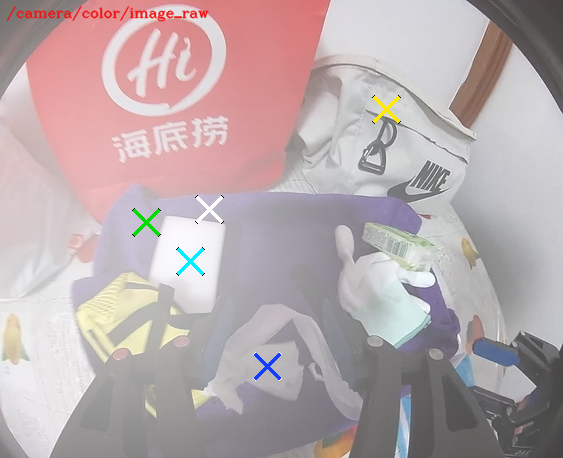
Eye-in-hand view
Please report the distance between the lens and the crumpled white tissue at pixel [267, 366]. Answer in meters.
around 0.129 m
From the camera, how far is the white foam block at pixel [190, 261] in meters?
around 0.142 m
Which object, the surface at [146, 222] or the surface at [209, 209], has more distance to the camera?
the surface at [209, 209]
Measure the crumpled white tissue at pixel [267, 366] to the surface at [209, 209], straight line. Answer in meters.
around 0.137 m
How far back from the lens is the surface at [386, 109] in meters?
around 0.171 m
